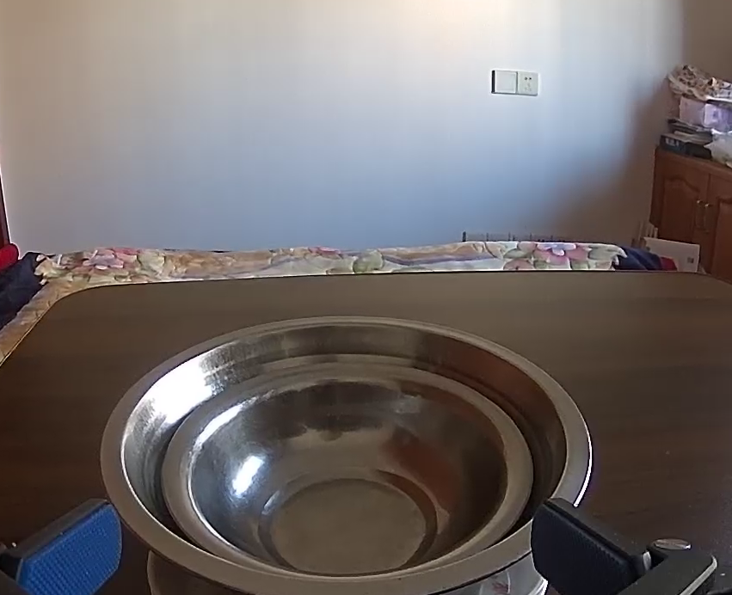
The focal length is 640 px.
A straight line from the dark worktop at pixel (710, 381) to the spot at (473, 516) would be 0.27 m long.
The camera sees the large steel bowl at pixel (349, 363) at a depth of 0.28 m.
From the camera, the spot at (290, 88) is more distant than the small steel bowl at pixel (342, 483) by 1.80 m.
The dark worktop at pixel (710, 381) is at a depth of 0.40 m.
